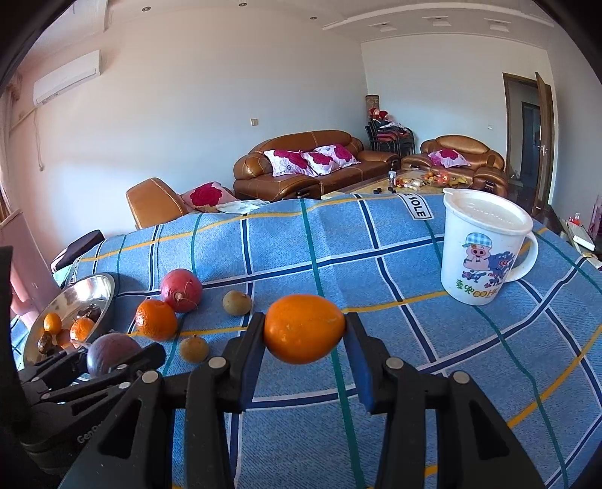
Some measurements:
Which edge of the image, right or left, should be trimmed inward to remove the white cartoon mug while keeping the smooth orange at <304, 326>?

right

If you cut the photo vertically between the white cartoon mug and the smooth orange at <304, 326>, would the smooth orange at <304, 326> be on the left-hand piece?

yes

